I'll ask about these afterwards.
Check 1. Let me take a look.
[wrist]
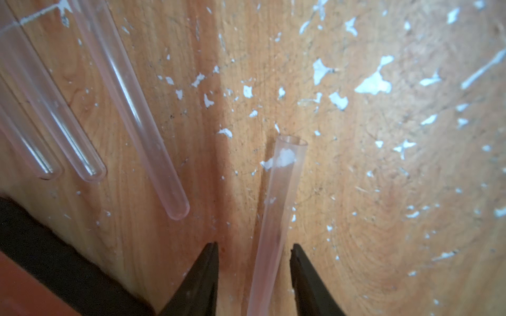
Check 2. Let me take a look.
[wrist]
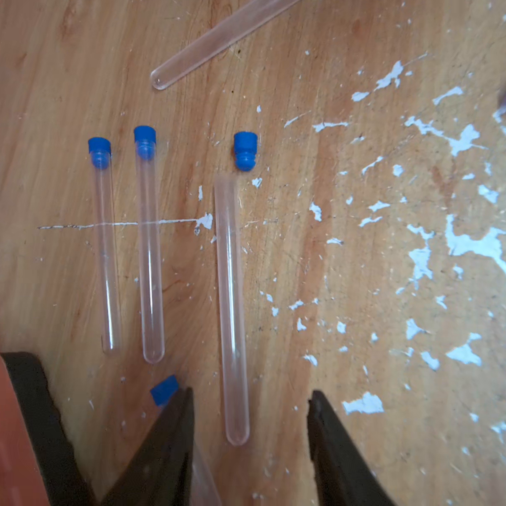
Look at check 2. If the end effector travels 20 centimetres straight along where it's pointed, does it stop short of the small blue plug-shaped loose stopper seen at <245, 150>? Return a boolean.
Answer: False
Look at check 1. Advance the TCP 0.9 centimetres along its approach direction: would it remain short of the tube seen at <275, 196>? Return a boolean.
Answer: True
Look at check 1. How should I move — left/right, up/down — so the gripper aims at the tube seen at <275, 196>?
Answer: Right by 1.1 centimetres / up by 2.0 centimetres.
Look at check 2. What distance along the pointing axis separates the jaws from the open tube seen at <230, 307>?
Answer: About 8.2 centimetres.
